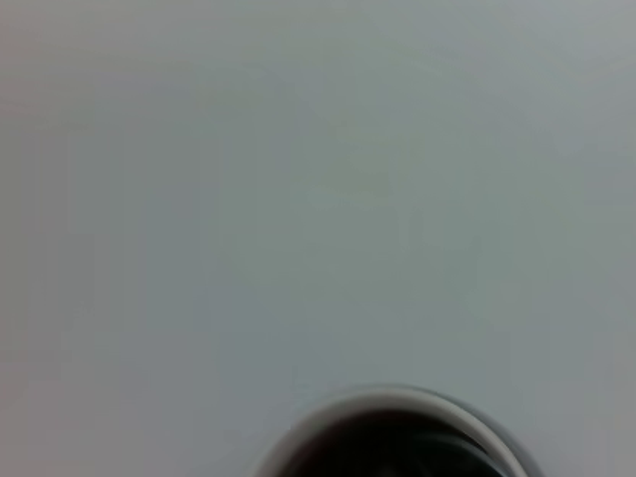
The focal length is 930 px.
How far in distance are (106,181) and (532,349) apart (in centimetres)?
18.0

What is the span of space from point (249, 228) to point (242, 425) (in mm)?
75

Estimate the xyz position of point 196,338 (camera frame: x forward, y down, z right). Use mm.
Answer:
(350, 38, -46)

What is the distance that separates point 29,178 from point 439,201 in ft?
0.561

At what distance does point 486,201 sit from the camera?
345 millimetres

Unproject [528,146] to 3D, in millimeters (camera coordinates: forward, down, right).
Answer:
(349, -34, 78)

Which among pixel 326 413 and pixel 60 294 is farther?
pixel 60 294

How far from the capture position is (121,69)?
1.298 feet

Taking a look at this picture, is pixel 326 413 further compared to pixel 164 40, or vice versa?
pixel 164 40

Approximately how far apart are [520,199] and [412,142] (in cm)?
4.6

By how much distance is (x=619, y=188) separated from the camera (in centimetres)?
33.7

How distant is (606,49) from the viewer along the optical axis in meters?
0.355

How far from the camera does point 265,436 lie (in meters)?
0.333

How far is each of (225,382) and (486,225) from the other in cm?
11.2

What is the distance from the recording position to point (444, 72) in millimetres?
365

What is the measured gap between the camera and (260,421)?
33.5 centimetres

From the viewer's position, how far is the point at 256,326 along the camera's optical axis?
0.347 meters

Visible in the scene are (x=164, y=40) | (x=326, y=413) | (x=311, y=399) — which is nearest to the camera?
(x=326, y=413)

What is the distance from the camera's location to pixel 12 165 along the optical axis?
1.282 feet

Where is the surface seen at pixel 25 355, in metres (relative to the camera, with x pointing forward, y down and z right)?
(0.362, 0.046, -0.114)

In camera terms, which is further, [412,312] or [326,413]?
[412,312]

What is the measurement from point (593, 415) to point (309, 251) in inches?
4.49

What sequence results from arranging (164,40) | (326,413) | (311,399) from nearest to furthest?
1. (326,413)
2. (311,399)
3. (164,40)
